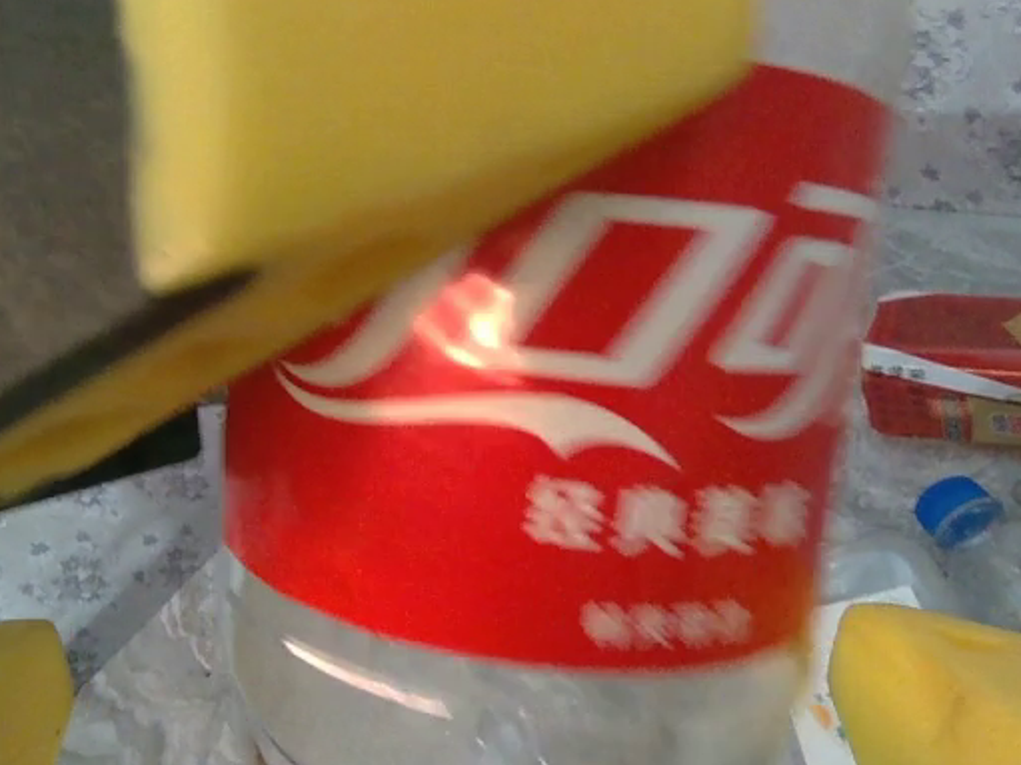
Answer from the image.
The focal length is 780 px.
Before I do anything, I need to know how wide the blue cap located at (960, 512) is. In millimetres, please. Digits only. 30
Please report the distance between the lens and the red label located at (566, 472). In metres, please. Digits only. 0.052
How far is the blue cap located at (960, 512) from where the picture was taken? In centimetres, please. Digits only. 33.4
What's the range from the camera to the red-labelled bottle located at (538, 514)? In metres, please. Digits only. 0.053
